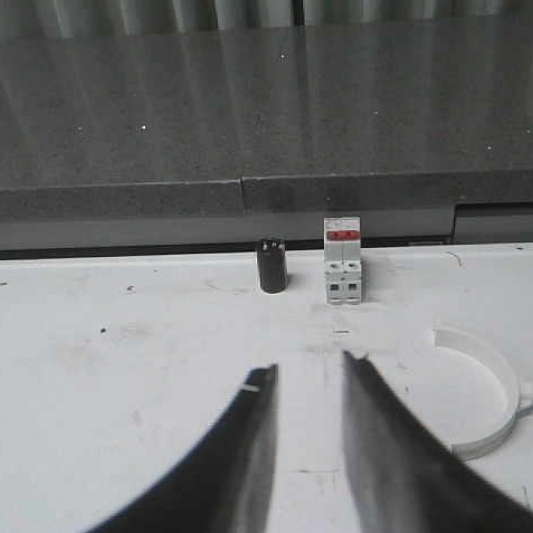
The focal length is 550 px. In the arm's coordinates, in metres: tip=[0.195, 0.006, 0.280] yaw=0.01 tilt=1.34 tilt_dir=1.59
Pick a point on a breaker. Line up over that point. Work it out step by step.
Breaker: pixel (342, 231)
Going straight down, the gripper lands: below the picture
Gap right in the picture ≈ 0.018 m
Gap up in the picture ≈ 0.368 m
Picture right, in the arm's axes = (cos(yaw), sin(yaw)) = (cos(0.01), sin(0.01)) = (1.000, 0.010)
Picture up, in the arm's axes = (-sin(yaw), cos(yaw)) = (-0.010, 1.000)
Move = gap right × picture right + gap up × picture up = 0.018 × (1.000, 0.010) + 0.368 × (-0.010, 1.000) = (0.014, 0.368) m
Target = tip + move = (0.195, 0.006) + (0.014, 0.368) = (0.209, 0.374) m
Length of the move = √(0.014² + 0.368²) = 0.368 m
Lined up to begin with (within 0.02 m)? 0.368 ≥ 0.02, so no
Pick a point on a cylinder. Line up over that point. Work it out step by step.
Cylinder: pixel (269, 248)
Going straight down, the gripper lands: below the picture
Gap right in the picture ≈ -0.054 m
Gap up in the picture ≈ 0.378 m
Picture right, in the arm's axes = (cos(yaw), sin(yaw)) = (cos(0.01), sin(0.01)) = (1.000, 0.010)
Picture up, in the arm's axes = (-sin(yaw), cos(yaw)) = (-0.010, 1.000)
Move = gap right × picture right + gap up × picture up = -0.054 × (1.000, 0.010) + 0.378 × (-0.010, 1.000) = (-0.058, 0.377) m
Target = tip + move = (0.195, 0.006) + (-0.058, 0.377) = (0.137, 0.383) m
Length of the move = √((-0.058)² + 0.377²) = 0.381 m
Lined up to begin with (within 0.02 m)? 0.381 ≥ 0.02, so no
